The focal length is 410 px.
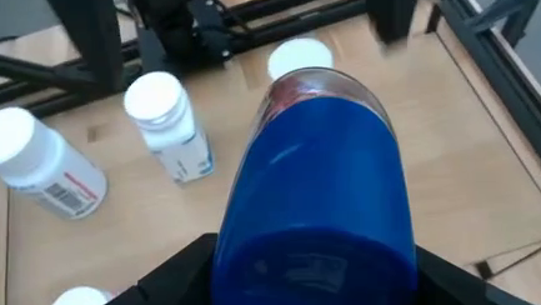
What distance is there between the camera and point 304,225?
0.07m

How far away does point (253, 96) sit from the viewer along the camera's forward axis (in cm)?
36.3

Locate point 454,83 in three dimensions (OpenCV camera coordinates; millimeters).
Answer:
(152, -57, 342)

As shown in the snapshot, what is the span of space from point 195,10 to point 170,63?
7.9cm

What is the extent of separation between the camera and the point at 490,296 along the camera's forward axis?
68 millimetres

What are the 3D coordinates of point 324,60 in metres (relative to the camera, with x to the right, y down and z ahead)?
(0.037, -0.063, 0.286)

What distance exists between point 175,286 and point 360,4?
22.70 inches

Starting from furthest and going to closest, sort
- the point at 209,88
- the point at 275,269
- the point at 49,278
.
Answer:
the point at 209,88 → the point at 49,278 → the point at 275,269

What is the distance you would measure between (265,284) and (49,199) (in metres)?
0.27

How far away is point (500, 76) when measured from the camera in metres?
0.33

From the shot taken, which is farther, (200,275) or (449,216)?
(449,216)

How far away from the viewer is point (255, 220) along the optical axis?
7.4 centimetres

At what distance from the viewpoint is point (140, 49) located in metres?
0.57

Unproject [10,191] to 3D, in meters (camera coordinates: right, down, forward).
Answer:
(-0.228, 0.035, 0.348)

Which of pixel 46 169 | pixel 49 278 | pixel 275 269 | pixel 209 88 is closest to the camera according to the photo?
pixel 275 269

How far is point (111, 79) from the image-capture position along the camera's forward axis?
92 mm

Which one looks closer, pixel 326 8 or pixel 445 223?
pixel 445 223

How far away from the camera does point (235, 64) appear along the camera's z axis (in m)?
0.57

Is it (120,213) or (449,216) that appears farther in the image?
(120,213)

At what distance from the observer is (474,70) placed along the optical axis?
1.125ft

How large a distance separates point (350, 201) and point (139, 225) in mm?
275

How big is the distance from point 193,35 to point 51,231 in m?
0.32

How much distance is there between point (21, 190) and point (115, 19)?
242 mm
